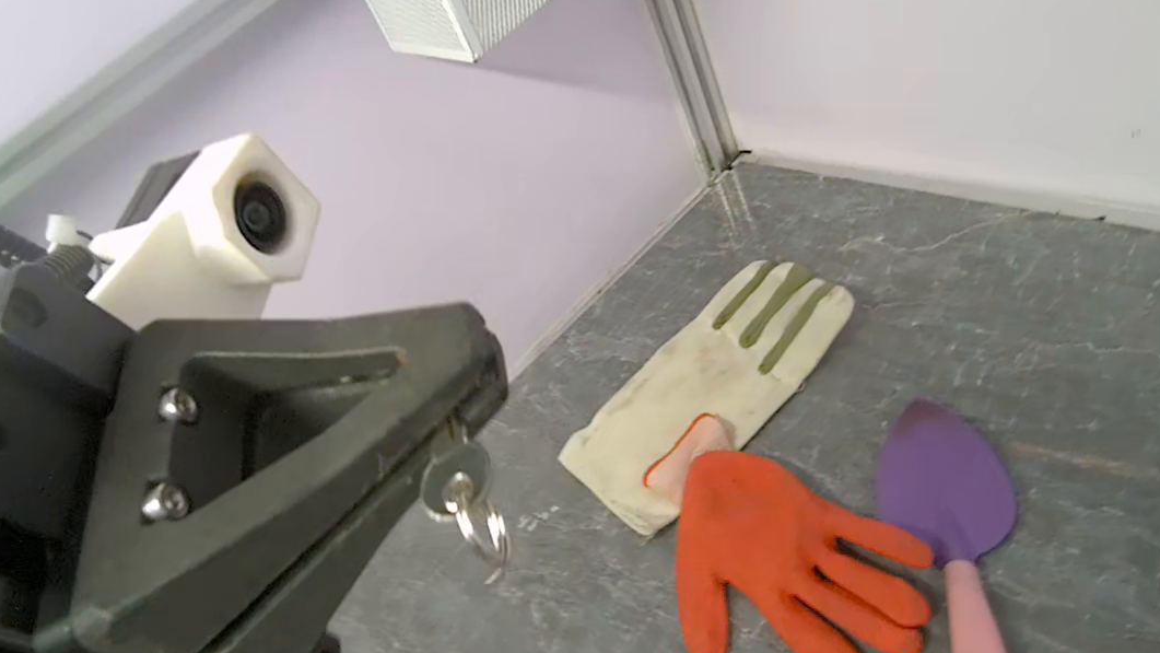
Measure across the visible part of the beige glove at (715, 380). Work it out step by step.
Real span ~ 24.7 cm
Endpoints: (600, 501), (816, 275)
Span in the image = sqrt((816 - 600)**2 + (501 - 275)**2) = 313 px
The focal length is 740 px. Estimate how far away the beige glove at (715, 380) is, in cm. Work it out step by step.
Distance from the camera = focal length * real span / span in the image = 740 * 24.7 / 313 = 58.4 cm
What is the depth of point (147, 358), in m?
0.154
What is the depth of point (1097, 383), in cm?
45.1
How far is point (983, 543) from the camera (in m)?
0.417
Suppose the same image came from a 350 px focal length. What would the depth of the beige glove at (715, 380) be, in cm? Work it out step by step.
Distance from the camera = focal length * real span / span in the image = 350 * 24.7 / 313 = 27.6 cm
